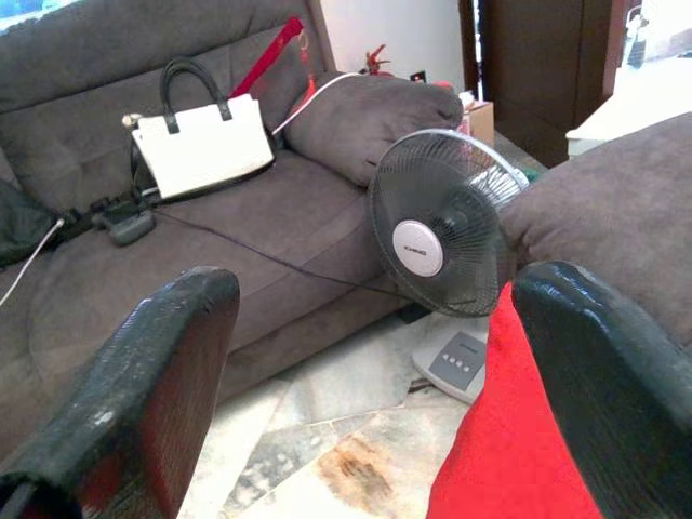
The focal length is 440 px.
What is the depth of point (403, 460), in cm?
85.6
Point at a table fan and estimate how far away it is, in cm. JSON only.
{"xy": [440, 186], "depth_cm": 69.3}
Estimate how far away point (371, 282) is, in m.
0.952
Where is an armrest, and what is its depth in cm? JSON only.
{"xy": [347, 129], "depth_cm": 93.0}
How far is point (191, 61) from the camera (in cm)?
115.6
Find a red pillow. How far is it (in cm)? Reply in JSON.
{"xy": [508, 467], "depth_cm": 42.9}
